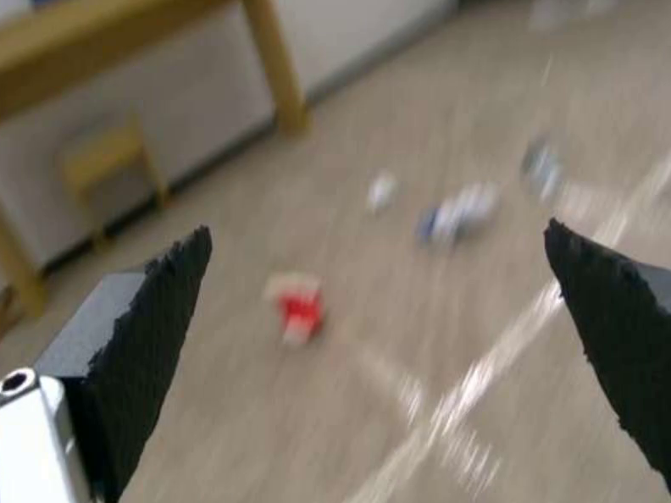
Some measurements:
- depth check: point (238, 130) vs point (246, 316), which is farther
[A] point (238, 130)
[B] point (246, 316)
- [A]
- depth check: point (424, 354) vs the cup at (300, 311), which is farther
[A] point (424, 354)
[B] the cup at (300, 311)
- [B]
- depth check: point (261, 330) vs point (271, 103), which is farther
[A] point (271, 103)
[B] point (261, 330)
- [A]
- depth check: point (276, 225) vs point (410, 290), which is farther
[A] point (276, 225)
[B] point (410, 290)
- [A]
- If you stretched a string from point (276, 225) straight to the cup at (300, 311), how long would it be?
[A] 23.4 centimeters
[B] 14.7 centimeters
[C] 37.1 centimeters
[D] 58.8 centimeters
- [D]
